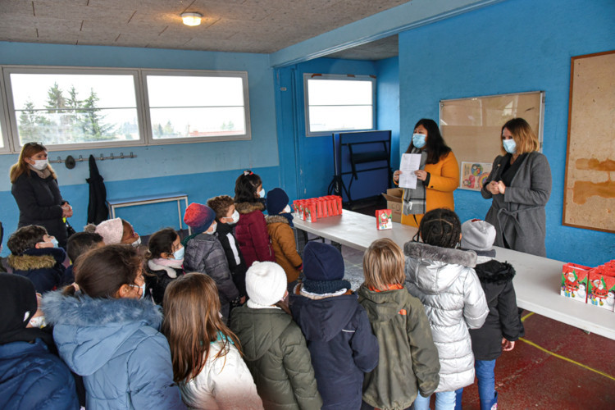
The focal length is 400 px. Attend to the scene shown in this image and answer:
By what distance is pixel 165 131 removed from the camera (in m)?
6.37

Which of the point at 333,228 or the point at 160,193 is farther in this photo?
the point at 160,193

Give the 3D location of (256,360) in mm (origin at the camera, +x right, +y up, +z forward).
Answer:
(-191, -579, 1510)

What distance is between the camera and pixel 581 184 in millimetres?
3373

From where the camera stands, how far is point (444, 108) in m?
4.46

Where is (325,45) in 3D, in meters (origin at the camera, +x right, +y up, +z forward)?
(0.24, 2.19, 5.55)

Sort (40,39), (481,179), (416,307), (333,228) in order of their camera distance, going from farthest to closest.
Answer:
(40,39) → (481,179) → (333,228) → (416,307)

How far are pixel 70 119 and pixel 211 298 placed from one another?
550cm

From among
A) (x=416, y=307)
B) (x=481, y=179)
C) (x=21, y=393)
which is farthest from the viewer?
(x=481, y=179)

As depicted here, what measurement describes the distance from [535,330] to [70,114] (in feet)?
20.1

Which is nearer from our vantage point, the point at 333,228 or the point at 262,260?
the point at 262,260

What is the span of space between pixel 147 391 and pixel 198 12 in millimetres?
4090

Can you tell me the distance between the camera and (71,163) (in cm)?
568

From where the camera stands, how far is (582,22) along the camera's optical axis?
10.6 feet

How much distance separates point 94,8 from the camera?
3.98m

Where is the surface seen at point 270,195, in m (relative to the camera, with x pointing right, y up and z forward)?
(-0.29, 0.07, 3.18)

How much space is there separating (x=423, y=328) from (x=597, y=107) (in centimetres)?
270

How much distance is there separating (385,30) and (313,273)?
3878 millimetres

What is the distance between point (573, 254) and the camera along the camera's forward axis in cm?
351

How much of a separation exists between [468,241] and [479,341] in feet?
1.50

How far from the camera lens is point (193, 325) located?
4.49 ft

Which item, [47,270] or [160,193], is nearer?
[47,270]

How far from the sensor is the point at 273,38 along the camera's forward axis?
575 cm
